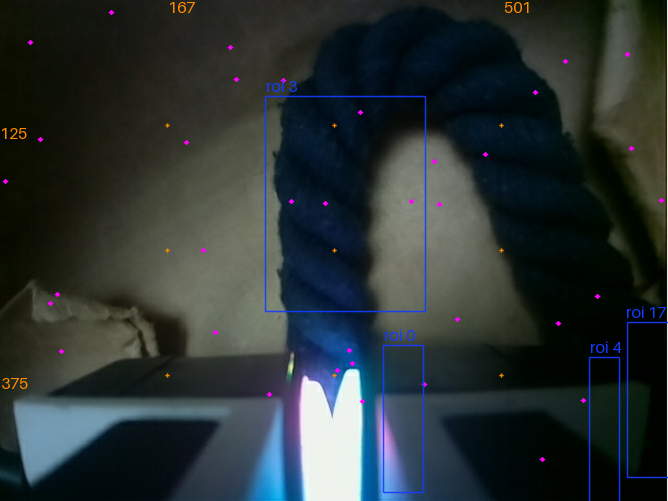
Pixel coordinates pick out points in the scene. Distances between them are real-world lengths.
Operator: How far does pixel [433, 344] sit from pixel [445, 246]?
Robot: ~21 millimeters
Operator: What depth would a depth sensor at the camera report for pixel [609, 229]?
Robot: ~57 millimeters
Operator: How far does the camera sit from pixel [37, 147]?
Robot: ~75 millimeters
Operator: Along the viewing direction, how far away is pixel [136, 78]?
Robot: ~72 millimeters
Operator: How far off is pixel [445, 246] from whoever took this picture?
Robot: ~72 millimeters
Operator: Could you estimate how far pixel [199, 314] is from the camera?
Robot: ~78 millimeters
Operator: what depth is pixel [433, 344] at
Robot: ~72 millimeters
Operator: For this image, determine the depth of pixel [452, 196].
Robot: ~72 millimeters
